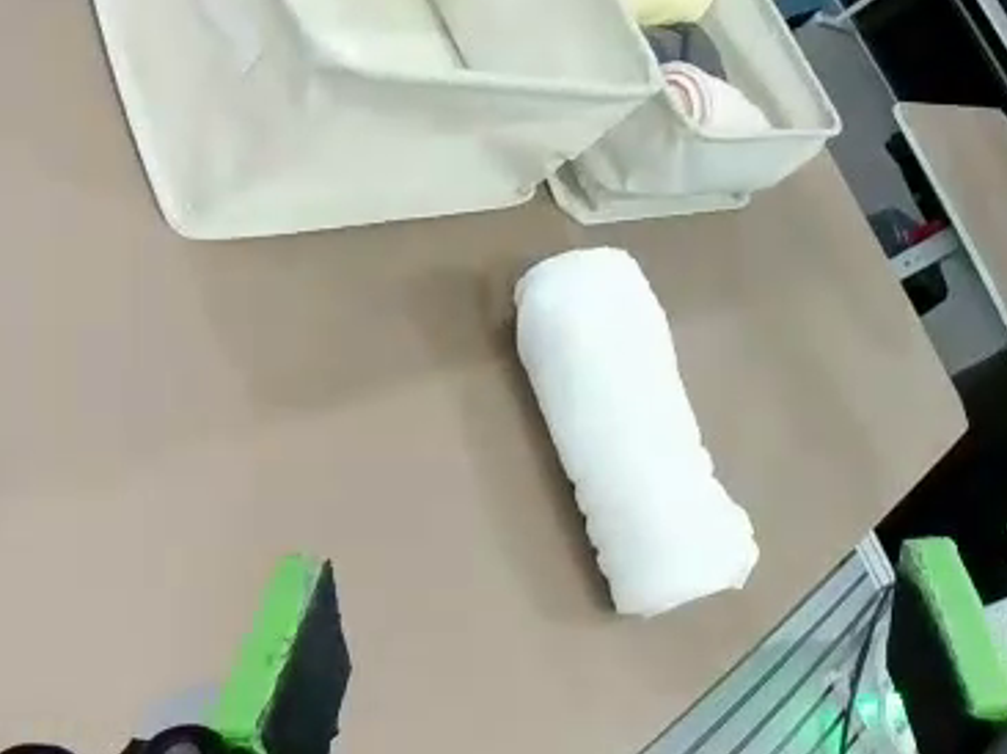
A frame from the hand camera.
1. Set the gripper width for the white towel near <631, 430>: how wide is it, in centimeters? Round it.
8 cm.
